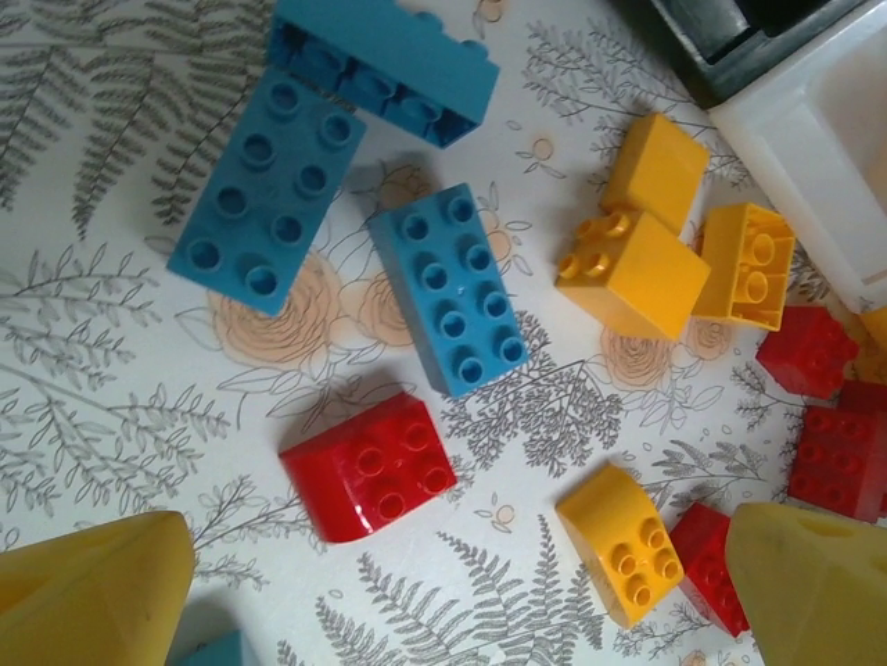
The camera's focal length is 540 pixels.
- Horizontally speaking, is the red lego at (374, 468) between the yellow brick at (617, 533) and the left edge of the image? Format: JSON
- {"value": "yes"}
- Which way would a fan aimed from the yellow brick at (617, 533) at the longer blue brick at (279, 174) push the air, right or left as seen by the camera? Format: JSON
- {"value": "left"}
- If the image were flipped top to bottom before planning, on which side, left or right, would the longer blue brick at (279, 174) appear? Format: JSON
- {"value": "left"}
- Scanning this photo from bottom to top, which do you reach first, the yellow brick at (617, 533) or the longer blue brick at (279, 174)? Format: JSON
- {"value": "the yellow brick"}
